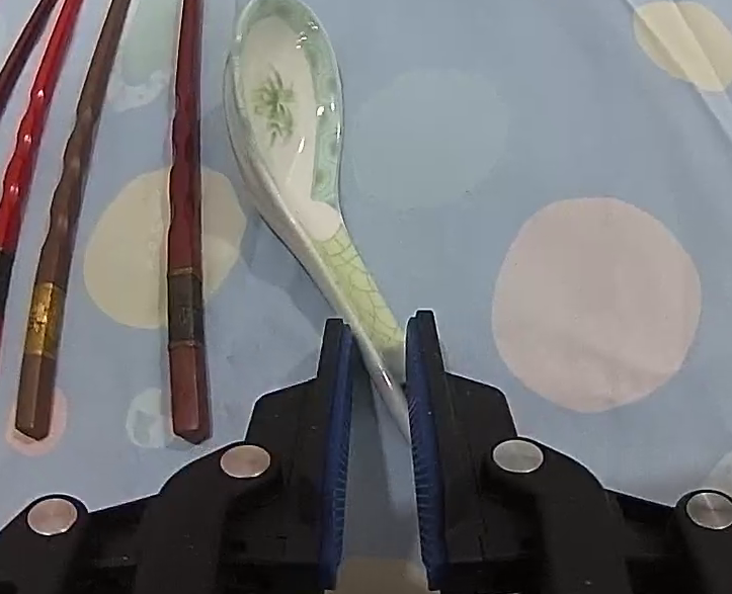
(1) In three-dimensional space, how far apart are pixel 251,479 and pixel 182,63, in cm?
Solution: 14.4 centimeters
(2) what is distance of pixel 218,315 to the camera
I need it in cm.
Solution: 14.3 centimeters
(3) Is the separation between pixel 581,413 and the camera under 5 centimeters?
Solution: no
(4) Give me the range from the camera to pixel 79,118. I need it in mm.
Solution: 175 millimeters
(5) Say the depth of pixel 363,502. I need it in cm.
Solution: 12.0 centimeters
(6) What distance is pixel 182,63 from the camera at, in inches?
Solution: 7.0 inches
